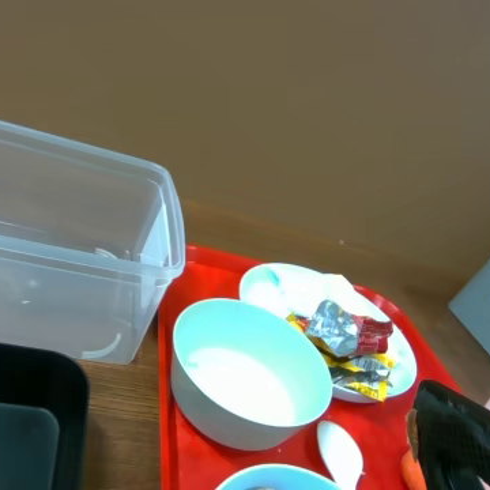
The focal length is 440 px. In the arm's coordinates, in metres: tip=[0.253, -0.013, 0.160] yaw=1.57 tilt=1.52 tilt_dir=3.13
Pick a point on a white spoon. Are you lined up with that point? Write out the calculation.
White spoon: pixel (340, 451)
Where the gripper would land if lowered vertically: below the image
Gap right in the image ≈ 0.162 m
Gap up in the image ≈ 0.137 m
Image right, in the arm's axes = (cos(yaw), sin(yaw)) = (cos(1.57), sin(1.57)) = (0.001, 1.000)
Image up, in the arm's axes = (-sin(yaw), cos(yaw)) = (-1.000, 0.001)
Move = gap right × image right + gap up × image up = 0.162 × (0.001, 1.000) + 0.137 × (-1.000, 0.001) = (-0.137, 0.162) m
Target = tip + move = (0.253, -0.013) + (-0.137, 0.162) = (0.116, 0.149) m
Distance to move = √((-0.137)² + 0.162²) = 0.212 m
Lined up (within 0.02 m)? 0.212 ≥ 0.02, so no
